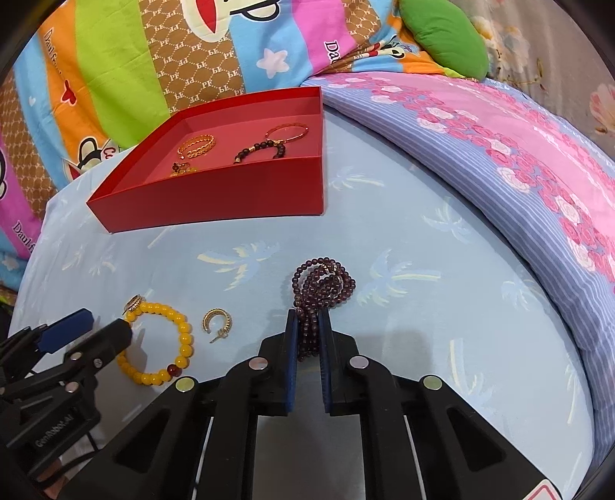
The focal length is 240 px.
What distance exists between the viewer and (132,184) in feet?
0.750

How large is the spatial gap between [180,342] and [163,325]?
20 mm

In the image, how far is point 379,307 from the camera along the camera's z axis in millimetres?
129

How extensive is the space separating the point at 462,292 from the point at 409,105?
0.248 meters

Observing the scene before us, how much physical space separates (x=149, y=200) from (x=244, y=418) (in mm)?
185

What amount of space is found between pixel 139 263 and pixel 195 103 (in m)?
0.311

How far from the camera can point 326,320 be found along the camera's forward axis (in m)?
0.107

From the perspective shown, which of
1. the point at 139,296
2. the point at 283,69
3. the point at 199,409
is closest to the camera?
the point at 199,409

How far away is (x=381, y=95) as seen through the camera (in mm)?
267

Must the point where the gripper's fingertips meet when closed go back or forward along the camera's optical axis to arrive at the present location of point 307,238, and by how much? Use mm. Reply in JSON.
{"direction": "forward", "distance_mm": 36}

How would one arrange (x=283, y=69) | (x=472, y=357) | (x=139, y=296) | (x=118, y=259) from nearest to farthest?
(x=472, y=357) → (x=139, y=296) → (x=118, y=259) → (x=283, y=69)

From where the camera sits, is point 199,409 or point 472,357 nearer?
point 199,409

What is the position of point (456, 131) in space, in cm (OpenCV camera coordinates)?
(16.2, -14.0, 19.7)

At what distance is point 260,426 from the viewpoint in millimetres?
95

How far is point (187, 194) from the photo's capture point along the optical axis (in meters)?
0.161

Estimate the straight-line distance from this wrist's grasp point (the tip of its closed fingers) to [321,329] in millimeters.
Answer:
29

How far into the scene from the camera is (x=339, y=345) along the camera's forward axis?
9.2 cm

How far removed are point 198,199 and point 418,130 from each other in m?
0.213

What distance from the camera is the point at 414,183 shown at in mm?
196

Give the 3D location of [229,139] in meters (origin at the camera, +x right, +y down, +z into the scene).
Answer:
(-0.111, -0.166, 0.290)

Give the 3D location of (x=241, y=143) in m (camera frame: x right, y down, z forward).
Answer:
(-0.088, -0.150, 0.276)

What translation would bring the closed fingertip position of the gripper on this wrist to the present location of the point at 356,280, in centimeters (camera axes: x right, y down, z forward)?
(2.7, -2.3, 1.3)

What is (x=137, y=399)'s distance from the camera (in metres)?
0.099

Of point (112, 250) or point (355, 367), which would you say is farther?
point (112, 250)

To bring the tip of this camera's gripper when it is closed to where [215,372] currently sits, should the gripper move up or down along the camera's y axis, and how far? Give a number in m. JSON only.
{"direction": "down", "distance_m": 0.026}

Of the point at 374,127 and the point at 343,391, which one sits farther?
the point at 374,127

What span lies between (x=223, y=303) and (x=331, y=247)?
7.9cm
